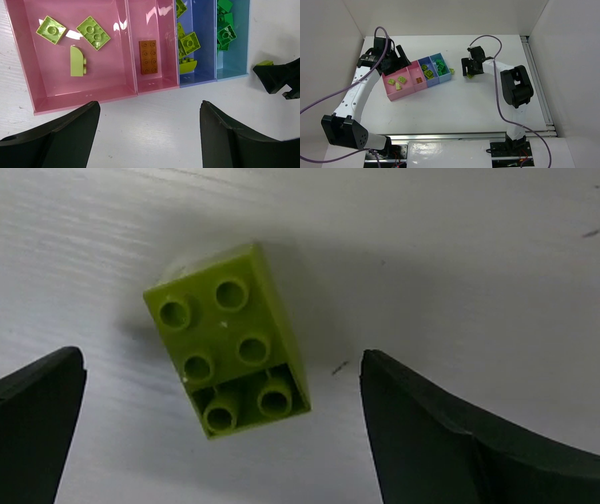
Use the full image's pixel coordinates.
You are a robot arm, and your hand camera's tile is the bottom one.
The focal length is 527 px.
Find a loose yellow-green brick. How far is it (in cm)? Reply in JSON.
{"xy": [226, 341], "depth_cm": 13.9}
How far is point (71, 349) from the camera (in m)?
0.142
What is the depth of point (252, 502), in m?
0.177
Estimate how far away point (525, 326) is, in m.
0.148
